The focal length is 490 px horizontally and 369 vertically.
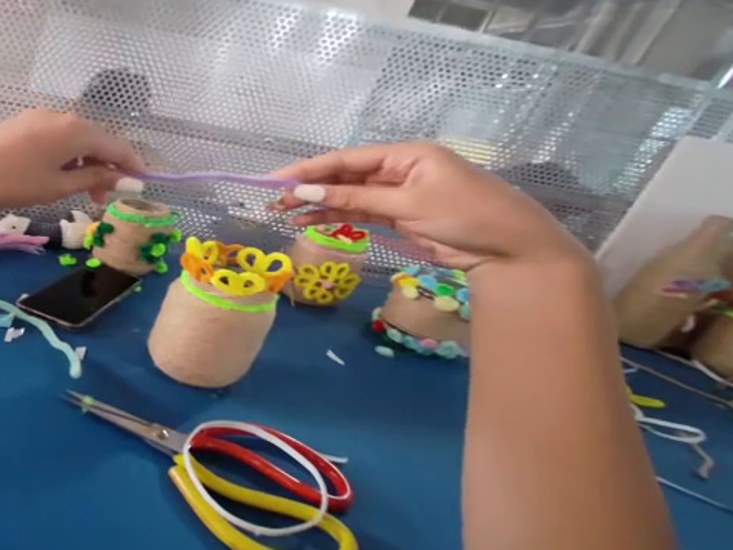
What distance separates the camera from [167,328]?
412 mm

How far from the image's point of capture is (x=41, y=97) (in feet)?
1.716

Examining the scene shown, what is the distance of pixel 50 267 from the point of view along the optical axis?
520 millimetres

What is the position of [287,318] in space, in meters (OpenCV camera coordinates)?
(-0.088, 0.074, 0.668)

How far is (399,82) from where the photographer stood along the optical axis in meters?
0.765

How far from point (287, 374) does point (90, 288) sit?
0.288m

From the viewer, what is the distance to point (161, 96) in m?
0.611

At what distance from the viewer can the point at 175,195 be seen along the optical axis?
2.385 feet

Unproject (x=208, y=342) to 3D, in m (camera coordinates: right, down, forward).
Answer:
(-0.111, 0.075, 0.396)

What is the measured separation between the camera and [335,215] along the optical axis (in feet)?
1.052

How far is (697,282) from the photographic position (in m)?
1.031

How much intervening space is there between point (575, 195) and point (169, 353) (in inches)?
31.58

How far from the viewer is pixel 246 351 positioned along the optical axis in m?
0.428

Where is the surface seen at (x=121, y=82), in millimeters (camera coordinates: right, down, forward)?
(-288, -338, 573)

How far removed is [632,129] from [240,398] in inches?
32.22
